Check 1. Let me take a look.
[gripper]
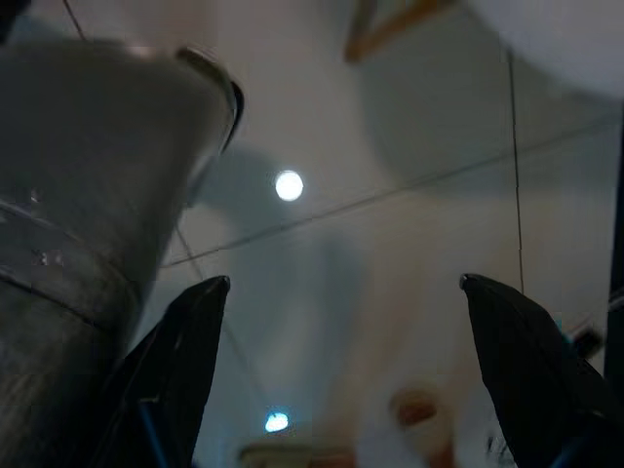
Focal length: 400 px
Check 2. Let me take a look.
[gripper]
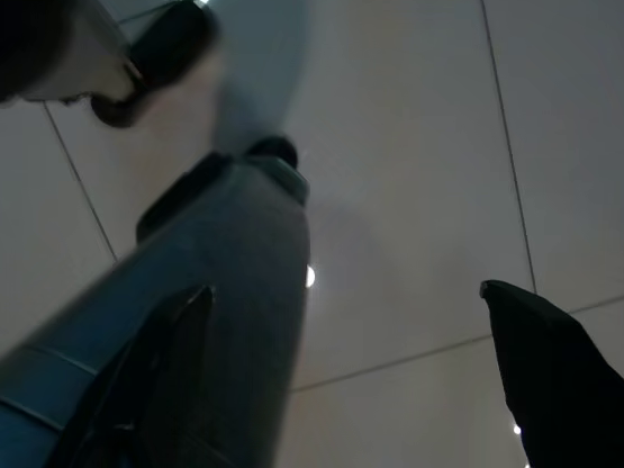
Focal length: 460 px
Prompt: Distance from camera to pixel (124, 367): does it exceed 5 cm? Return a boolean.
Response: true

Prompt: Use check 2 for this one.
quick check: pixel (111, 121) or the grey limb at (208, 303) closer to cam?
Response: the grey limb at (208, 303)

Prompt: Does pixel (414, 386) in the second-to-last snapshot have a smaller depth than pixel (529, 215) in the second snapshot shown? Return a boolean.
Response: false

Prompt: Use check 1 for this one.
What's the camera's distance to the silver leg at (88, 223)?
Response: 9.0 cm

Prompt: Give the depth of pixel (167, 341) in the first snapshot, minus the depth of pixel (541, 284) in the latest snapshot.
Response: -54.5 cm

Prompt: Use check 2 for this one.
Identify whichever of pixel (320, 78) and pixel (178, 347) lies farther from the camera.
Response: pixel (320, 78)

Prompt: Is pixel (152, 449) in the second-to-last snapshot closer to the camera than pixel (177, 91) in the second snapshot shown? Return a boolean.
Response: true

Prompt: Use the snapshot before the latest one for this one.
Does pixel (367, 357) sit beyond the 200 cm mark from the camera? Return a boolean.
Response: false

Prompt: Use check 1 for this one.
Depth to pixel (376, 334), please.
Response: 83.8 cm

